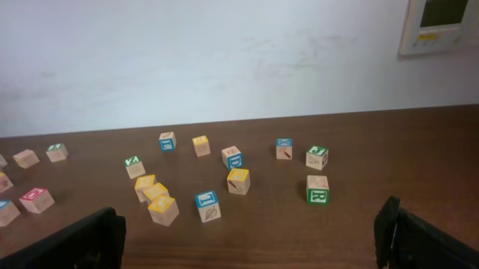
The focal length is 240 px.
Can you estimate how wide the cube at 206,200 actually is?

1.1in

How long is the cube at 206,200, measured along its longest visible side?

1.7in

